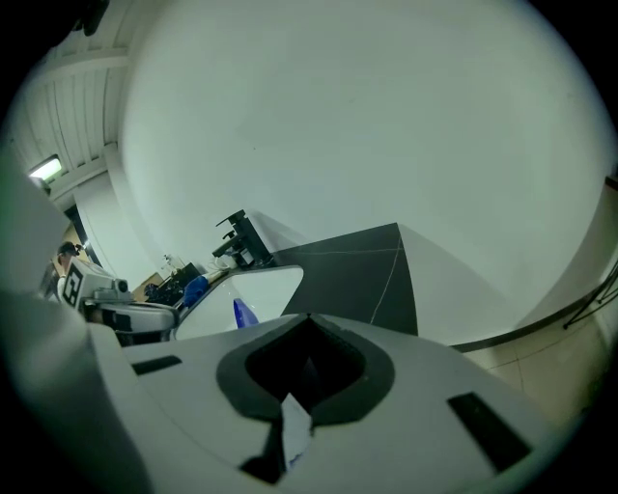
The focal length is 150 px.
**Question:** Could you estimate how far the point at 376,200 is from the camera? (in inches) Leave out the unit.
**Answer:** 10.7

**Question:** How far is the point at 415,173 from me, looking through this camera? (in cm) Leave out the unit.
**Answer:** 21.3

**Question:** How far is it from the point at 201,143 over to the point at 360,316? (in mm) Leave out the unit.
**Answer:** 616

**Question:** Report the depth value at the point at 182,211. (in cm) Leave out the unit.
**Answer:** 58.7

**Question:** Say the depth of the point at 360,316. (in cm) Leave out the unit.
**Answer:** 14.5

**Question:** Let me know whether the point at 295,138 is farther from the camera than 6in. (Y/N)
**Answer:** Y

